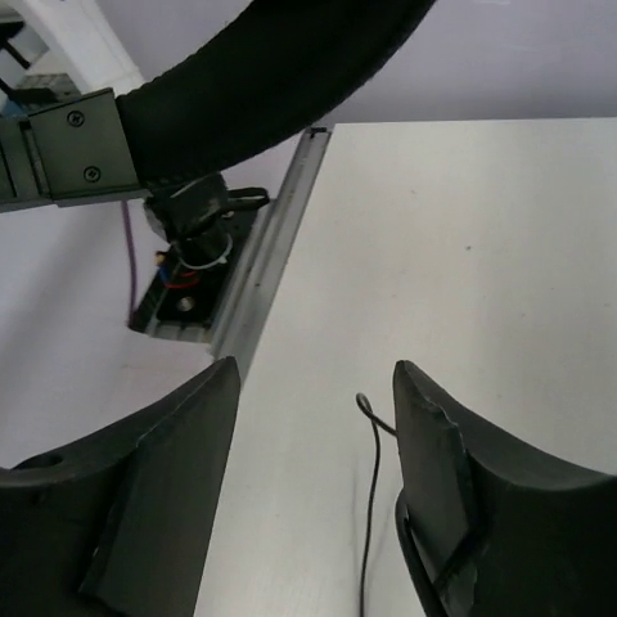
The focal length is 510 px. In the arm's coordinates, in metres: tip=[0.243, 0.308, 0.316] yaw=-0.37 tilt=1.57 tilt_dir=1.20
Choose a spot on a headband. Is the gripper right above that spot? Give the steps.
Headband: at (273, 77)
Going straight down, the gripper lands at: (377, 585)
Offset right in the picture ≈ -0.002 m
Offset up in the picture ≈ 0.040 m
Picture right, in the arm's axes = (cos(yaw), sin(yaw)) = (cos(-0.37), sin(-0.37)) = (0.932, -0.362)
Picture up, in the arm's axes = (-sin(yaw), cos(yaw)) = (0.362, 0.932)
Move = offset right * picture right + offset up * picture up = -0.002 * (0.932, -0.362) + 0.040 * (0.362, 0.932) = (0.013, 0.038) m
Target = tip + move = (0.243, 0.308) + (0.013, 0.038) = (0.256, 0.346) m
Distance to move = sqrt(0.013^2 + 0.038^2) = 0.040 m
Lined up (within 0.02 m)? 0.040 >= 0.02, so no
